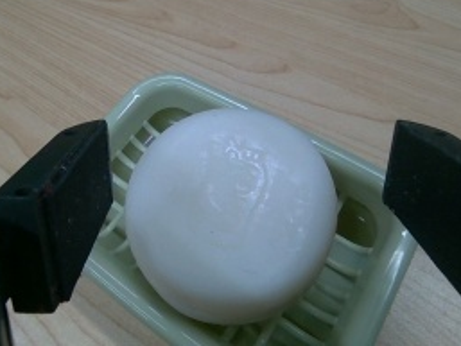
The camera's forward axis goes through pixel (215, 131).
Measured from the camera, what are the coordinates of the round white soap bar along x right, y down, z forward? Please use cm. [0.5, 2.0, 11.1]
